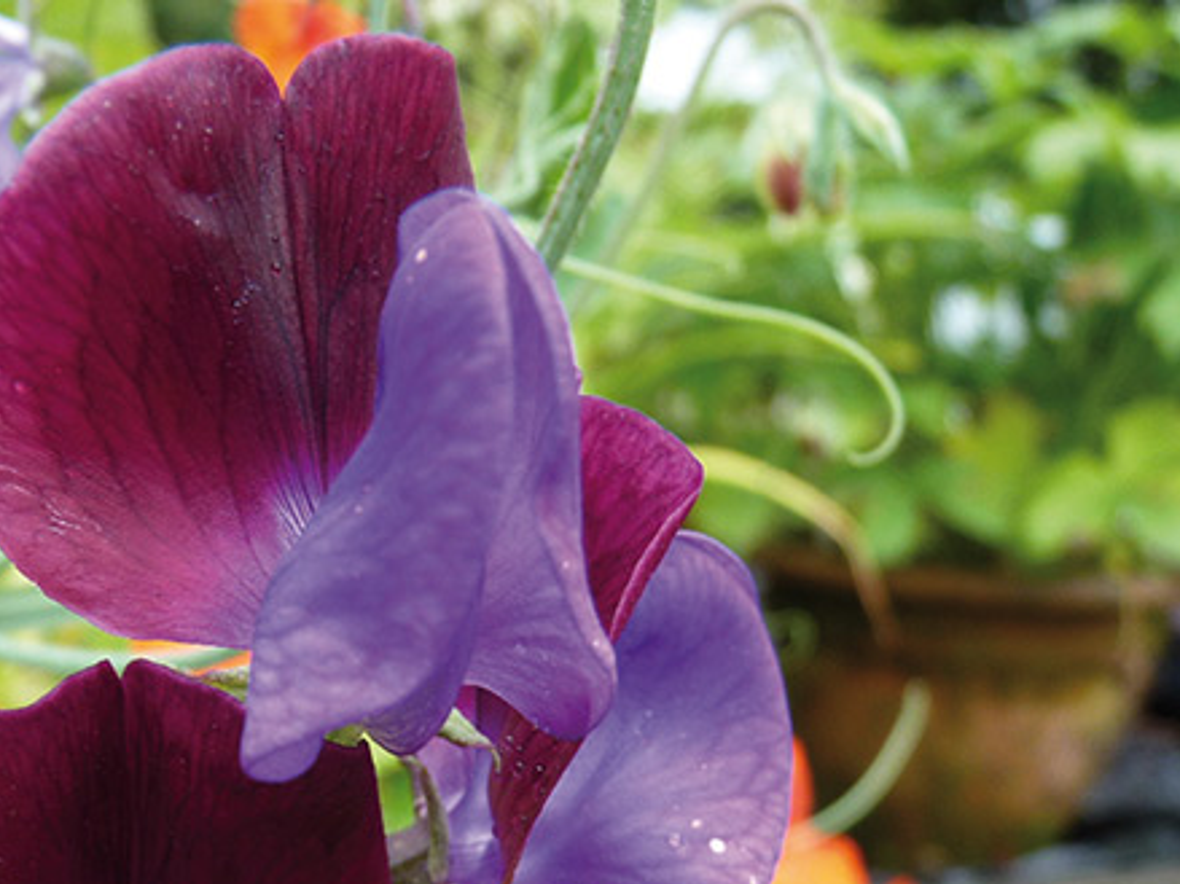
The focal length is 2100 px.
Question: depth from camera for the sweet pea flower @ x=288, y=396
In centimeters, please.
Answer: The camera is 12.2 cm from the sweet pea flower @ x=288, y=396.

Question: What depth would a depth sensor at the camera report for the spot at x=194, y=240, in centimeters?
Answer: The spot at x=194, y=240 sits about 11.9 cm away.

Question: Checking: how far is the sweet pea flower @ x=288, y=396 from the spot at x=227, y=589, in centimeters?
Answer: approx 1.2 cm

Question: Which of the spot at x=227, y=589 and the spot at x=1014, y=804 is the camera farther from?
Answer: The spot at x=1014, y=804, it's more distant.

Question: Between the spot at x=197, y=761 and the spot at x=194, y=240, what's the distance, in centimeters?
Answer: approx 3.0 cm

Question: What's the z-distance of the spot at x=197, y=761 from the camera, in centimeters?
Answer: It's 12.2 cm away.

